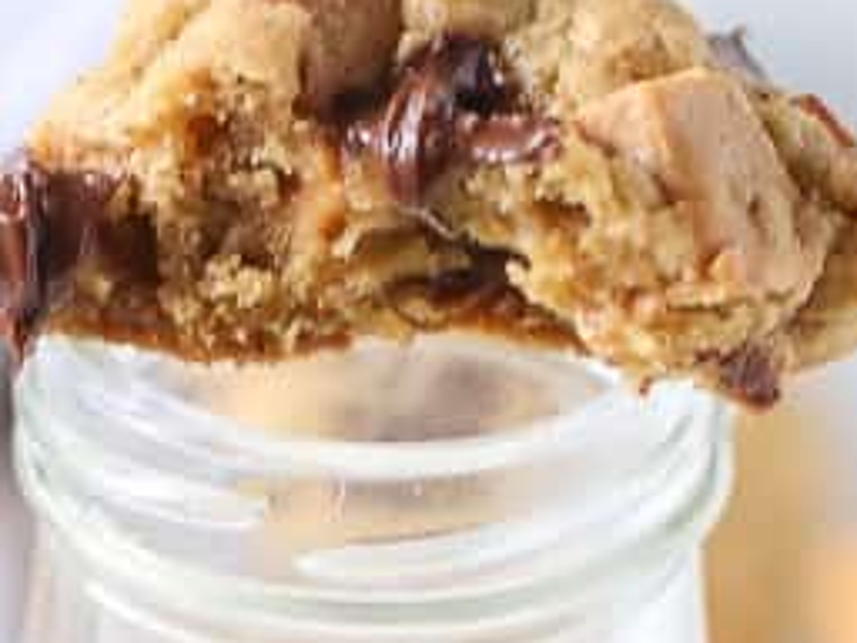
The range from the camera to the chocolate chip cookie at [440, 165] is 466 millimetres.
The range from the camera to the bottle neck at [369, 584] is 491 millimetres.
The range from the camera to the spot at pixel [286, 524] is 491 millimetres.
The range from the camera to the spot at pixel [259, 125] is 469 millimetres.
